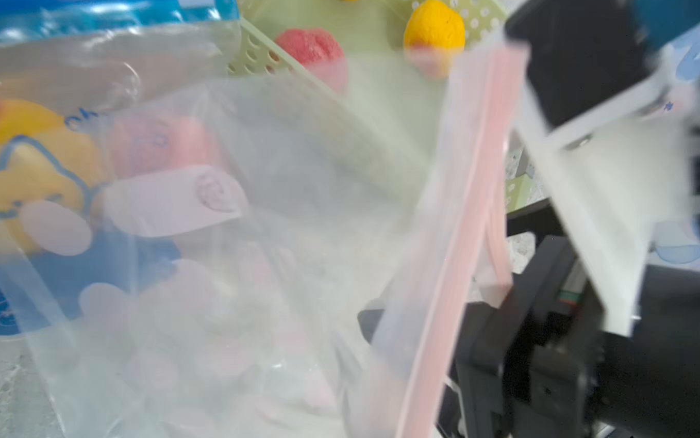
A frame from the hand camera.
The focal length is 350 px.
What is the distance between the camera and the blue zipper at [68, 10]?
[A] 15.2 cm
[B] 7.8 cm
[A]
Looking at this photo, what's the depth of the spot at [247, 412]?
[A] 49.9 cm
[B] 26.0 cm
[B]
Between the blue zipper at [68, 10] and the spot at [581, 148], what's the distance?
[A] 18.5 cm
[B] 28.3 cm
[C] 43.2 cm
[A]
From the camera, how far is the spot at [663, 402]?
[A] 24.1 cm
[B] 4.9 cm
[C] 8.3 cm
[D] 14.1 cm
[C]
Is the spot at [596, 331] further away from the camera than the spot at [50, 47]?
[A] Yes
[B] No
[B]
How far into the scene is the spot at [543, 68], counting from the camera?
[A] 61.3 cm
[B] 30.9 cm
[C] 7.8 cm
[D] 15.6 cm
[C]
